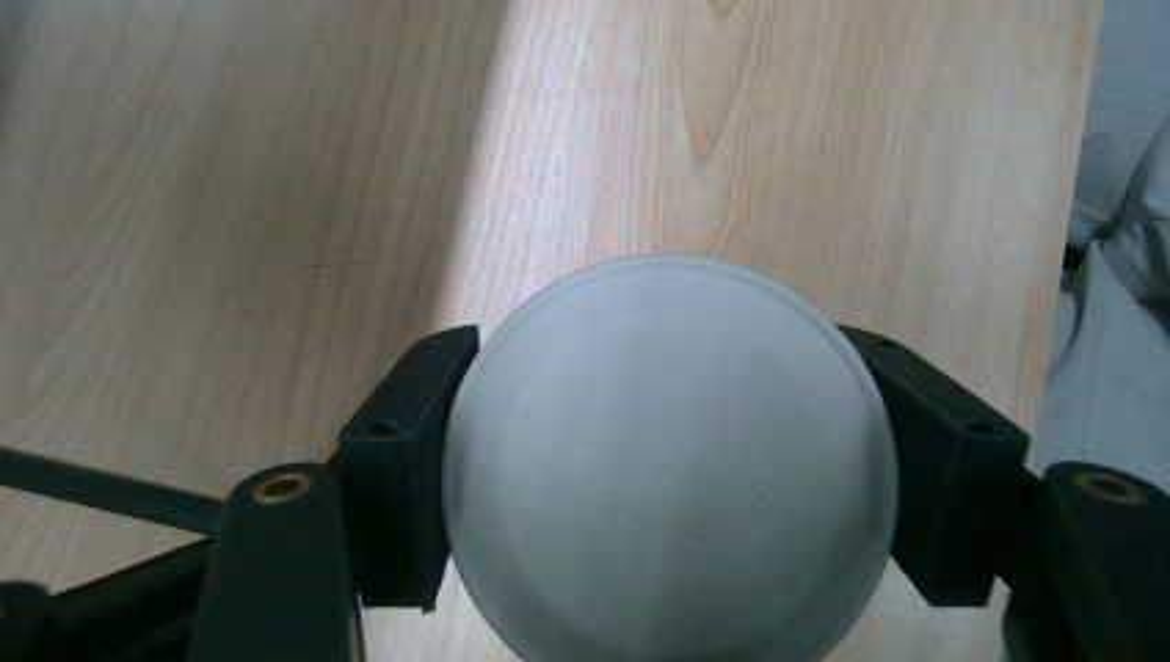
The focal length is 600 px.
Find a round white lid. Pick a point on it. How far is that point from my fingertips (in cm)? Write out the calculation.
Where the fingertips would meet: at (639, 365), depth ≈ 11.2 cm
Round white lid: at (671, 467), depth ≈ 8.0 cm
Ahead = object depth - fingertip depth = 8.0 - 11.2 = -3.2 cm
Right of the fingertips ≈ 0.1 cm
Down from the fingertips ≈ 1.2 cm
Straight-line distance = √(ahead² + right² + down²) = √((-3.2)² + 0.1² + 1.2²) = 3.4 cm
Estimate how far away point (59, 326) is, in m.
0.288
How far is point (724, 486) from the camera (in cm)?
7.9
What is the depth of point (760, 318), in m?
0.083
